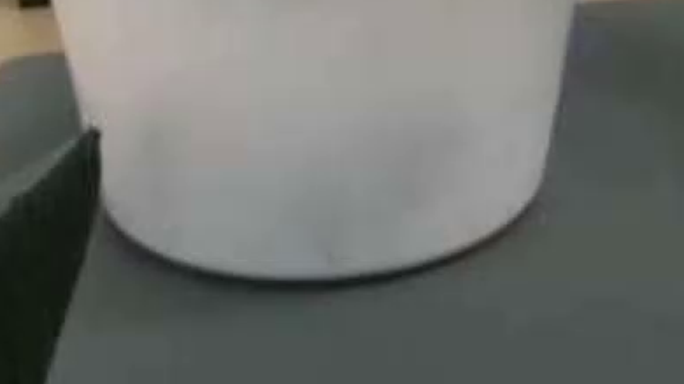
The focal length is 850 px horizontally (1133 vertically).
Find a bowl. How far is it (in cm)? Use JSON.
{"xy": [318, 51], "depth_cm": 25.5}
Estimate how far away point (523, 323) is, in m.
0.274
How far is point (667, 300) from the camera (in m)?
0.282
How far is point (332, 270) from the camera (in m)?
0.287
